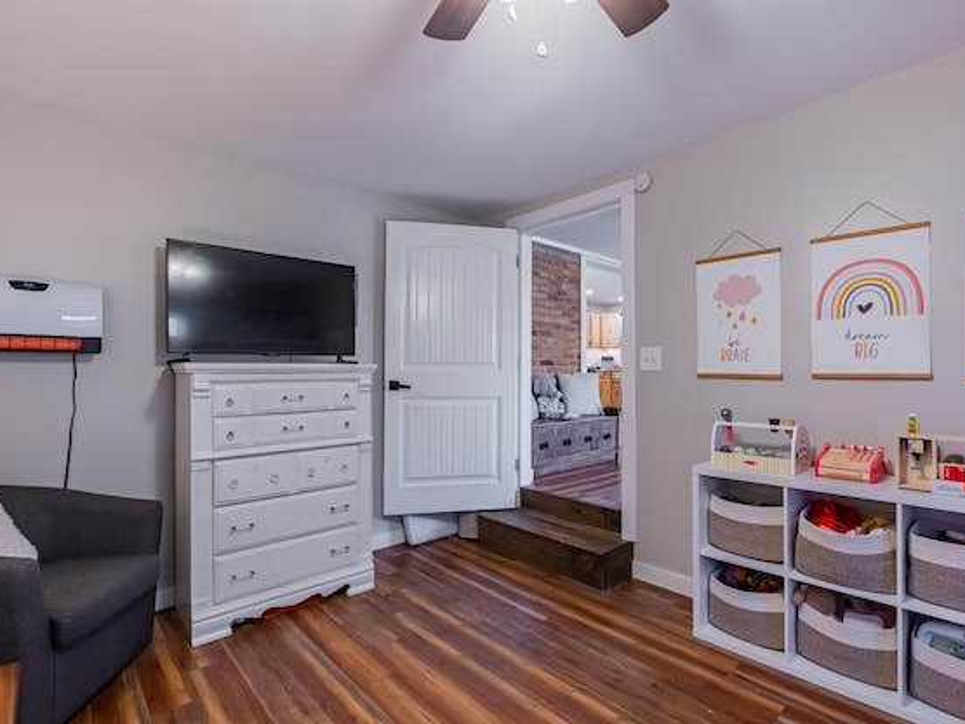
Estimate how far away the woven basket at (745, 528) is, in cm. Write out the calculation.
Endpoints: (707, 527), (783, 527)
Real size ≈ 31.1 cm
Apparent size = 783 - 707 = 76 px
Focal length ≈ 510 px
Distance = focal length · real size / apparent size = 510 · 31.1 / 76 = 208.7 cm
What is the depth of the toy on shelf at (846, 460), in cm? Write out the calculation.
Endpoints: (814, 457), (887, 466)
Real size ≈ 27.7 cm
Apparent size = √((887 - 814)² + (466 - 457)²) = 74 px
Distance = focal length · real size / apparent size = 510 · 27.7 / 74 = 190.9 cm
